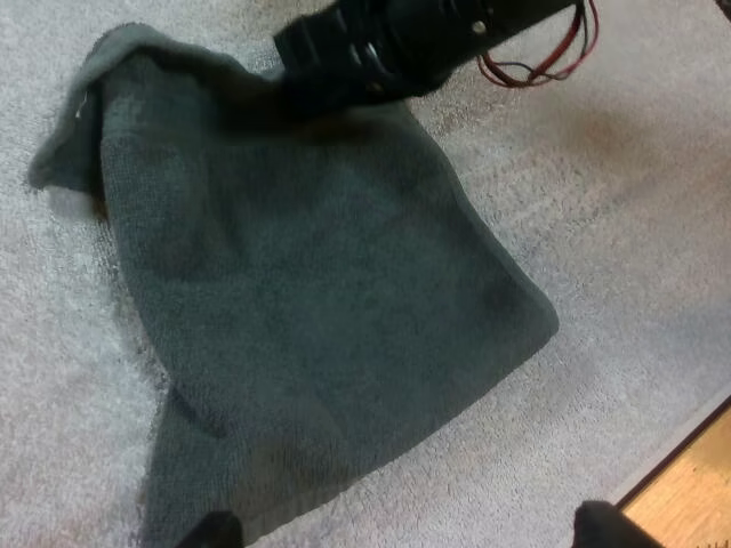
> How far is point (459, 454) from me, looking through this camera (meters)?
The depth is 0.387 meters.
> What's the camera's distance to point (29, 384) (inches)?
Roughly 13.1 inches.
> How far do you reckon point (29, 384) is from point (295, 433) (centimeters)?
My estimate is 12.8 centimeters.
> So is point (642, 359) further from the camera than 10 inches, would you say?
Yes.
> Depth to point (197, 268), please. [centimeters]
36.3 centimeters.
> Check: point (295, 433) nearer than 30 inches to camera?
Yes.
